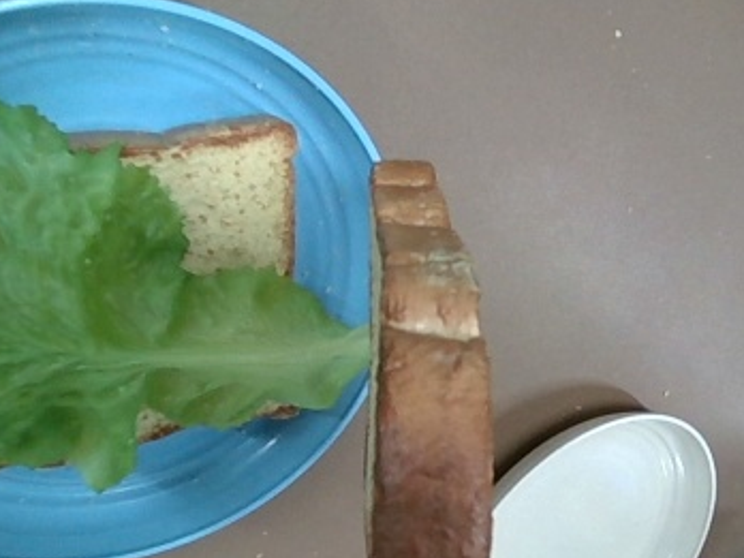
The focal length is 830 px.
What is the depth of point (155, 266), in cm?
26.1
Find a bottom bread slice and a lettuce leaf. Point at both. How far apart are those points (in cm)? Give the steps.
Bottom bread slice: pixel (223, 189), depth ~ 27.5 cm
Lettuce leaf: pixel (31, 285), depth ~ 23.5 cm
Offset across the image ~ 5.4 cm
Depth offset = 27.5 - 23.5 = 4.0 cm
Total distance = sqrt(offset across the image**2 + depth offset**2) = sqrt(5.4**2 + 4.0**2) = 6.7 cm
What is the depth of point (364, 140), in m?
0.287
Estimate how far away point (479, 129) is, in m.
0.346
